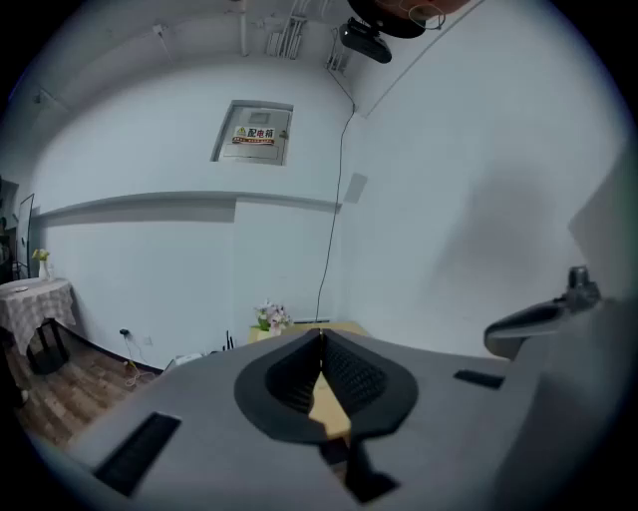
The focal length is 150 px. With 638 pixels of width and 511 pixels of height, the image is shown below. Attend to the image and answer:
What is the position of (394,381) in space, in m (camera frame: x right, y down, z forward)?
(0.028, 0.047, 0.042)

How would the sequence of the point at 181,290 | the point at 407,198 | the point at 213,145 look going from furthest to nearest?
the point at 181,290 → the point at 213,145 → the point at 407,198

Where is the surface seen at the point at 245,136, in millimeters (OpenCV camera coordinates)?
(-503, -823, 813)

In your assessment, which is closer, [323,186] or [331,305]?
[323,186]

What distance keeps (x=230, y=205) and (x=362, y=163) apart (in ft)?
2.919

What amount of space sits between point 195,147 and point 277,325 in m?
1.188

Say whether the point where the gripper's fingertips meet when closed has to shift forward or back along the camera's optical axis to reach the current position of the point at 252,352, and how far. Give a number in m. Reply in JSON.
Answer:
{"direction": "back", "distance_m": 0.042}

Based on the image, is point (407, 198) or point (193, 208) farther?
point (193, 208)

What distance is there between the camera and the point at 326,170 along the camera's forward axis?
904 millimetres

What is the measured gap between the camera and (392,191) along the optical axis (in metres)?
0.657

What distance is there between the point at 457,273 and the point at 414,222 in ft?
0.857

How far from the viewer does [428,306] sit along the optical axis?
0.454 meters

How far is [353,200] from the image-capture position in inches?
37.36

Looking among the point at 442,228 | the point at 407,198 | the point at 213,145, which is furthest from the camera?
the point at 213,145

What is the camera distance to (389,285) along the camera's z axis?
25.98 inches

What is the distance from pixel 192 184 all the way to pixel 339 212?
95.5 centimetres

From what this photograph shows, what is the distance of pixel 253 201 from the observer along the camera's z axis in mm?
850

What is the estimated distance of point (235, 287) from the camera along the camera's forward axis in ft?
2.766

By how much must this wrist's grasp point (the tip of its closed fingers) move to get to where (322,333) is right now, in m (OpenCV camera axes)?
(-0.005, 0.004, -0.006)

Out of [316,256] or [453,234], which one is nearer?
[453,234]

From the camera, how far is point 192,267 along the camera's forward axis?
32.83 inches

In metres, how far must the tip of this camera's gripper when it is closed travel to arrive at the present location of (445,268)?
0.503

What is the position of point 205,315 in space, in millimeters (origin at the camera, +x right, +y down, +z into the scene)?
(-786, 420, 862)

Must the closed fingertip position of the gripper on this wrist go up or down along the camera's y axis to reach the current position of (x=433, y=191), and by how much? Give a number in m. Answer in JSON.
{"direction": "up", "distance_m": 0.289}

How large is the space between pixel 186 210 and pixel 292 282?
885 millimetres

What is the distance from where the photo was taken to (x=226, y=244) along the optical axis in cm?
89.3

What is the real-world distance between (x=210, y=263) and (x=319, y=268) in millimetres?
725
